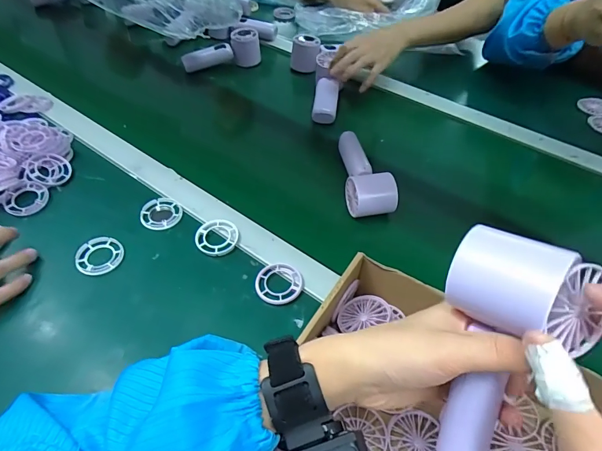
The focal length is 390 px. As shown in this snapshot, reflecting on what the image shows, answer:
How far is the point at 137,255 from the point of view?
478 millimetres

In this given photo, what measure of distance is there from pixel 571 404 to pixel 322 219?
42.8cm

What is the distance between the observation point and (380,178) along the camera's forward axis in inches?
19.94

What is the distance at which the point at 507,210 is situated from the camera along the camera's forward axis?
86.4 centimetres

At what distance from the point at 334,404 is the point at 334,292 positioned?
11.6cm

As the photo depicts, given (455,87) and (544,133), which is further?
(455,87)

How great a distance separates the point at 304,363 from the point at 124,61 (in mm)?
1788

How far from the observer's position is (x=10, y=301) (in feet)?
1.402

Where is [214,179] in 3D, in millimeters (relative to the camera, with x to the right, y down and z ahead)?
(-134, -71, 603)

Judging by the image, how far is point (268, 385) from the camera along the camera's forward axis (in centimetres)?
24.4

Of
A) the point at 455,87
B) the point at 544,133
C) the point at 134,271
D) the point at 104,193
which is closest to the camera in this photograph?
the point at 134,271

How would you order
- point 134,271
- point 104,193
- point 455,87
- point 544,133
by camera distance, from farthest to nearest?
point 455,87, point 544,133, point 104,193, point 134,271

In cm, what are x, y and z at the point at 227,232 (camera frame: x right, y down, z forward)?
(-9.4, 0.9, 49.8)

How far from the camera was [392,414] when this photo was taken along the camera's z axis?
356mm

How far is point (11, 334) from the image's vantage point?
1.359ft

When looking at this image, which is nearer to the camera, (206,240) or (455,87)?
(206,240)

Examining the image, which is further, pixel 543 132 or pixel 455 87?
pixel 455 87

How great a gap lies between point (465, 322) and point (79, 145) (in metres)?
0.624

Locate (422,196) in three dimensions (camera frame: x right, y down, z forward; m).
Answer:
(0.167, -0.040, 0.537)

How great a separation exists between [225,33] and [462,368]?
33.70 inches

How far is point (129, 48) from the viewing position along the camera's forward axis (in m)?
1.647

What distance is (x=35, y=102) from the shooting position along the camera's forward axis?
0.704m

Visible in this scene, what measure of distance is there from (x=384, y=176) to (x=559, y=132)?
1.289 ft
